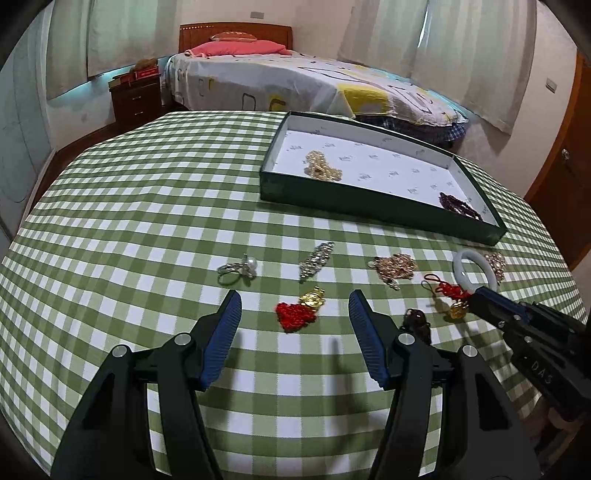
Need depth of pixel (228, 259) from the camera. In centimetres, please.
Maybe 17.6cm.

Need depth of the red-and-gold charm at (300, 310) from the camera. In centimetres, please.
Maybe 14.7cm.

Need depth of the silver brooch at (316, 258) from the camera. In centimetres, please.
Maybe 18.4cm.

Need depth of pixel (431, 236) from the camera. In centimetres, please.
Maybe 22.6cm.

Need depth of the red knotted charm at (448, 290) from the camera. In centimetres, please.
Maybe 15.8cm.

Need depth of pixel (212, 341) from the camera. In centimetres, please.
Maybe 7.4cm.

